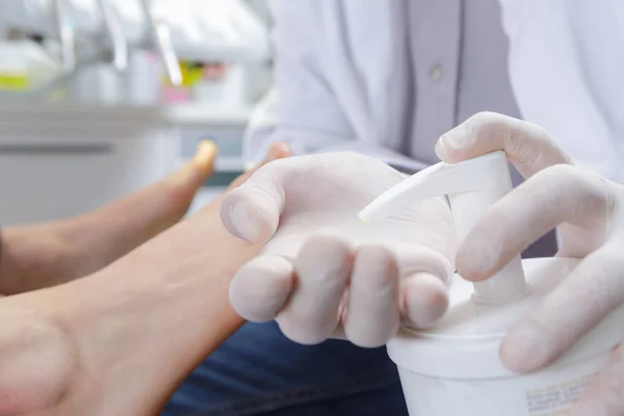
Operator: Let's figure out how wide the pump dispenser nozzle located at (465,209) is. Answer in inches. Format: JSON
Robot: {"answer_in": 2.9}
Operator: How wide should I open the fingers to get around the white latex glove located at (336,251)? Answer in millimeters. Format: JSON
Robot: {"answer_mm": 107}
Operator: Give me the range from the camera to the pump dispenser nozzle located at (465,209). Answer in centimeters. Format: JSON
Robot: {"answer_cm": 42.6}
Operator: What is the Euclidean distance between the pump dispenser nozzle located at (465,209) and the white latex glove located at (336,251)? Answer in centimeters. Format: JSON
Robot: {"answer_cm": 6.7}
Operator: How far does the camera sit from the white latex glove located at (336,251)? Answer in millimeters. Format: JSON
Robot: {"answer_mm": 403}
